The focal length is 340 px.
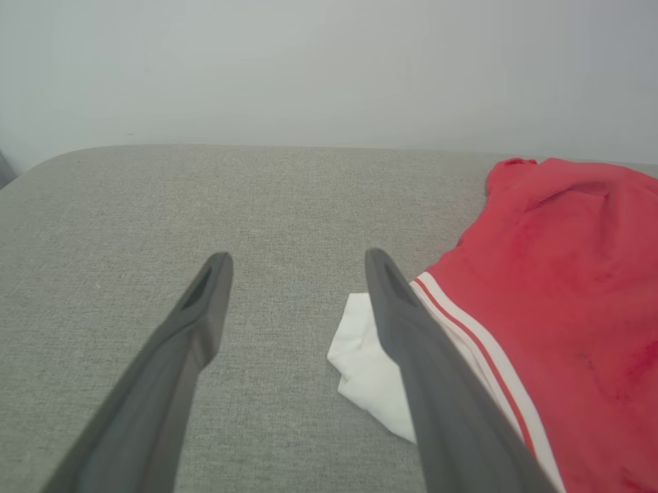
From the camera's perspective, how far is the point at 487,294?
239mm

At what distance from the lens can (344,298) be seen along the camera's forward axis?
0.790ft

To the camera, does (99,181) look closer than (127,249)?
No

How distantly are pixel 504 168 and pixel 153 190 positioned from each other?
15.03 inches

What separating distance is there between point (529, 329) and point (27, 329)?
1.089ft

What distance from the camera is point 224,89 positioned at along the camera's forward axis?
54.6cm

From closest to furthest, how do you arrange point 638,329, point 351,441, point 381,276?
1. point 381,276
2. point 351,441
3. point 638,329

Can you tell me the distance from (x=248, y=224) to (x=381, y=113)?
1.283 feet

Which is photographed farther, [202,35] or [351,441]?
[202,35]

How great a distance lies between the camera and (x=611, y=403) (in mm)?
189

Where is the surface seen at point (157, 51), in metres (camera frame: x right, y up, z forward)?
(-0.270, 0.309, 0.503)

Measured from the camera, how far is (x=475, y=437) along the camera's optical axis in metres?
0.055

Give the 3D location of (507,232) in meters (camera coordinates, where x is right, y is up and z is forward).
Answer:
(0.153, 0.012, 0.292)

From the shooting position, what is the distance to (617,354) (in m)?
0.210

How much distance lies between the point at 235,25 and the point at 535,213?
1.576 feet

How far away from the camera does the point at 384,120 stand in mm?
589

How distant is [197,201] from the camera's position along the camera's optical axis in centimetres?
31.9

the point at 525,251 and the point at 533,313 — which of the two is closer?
the point at 533,313

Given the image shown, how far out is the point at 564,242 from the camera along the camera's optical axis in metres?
0.286

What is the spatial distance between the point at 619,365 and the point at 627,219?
15.9 cm

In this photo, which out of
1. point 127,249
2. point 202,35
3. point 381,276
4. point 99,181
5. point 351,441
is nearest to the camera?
point 381,276

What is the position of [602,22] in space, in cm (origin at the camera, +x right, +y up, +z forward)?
(41.9, 34.4, 49.6)

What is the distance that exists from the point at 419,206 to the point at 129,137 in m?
0.557
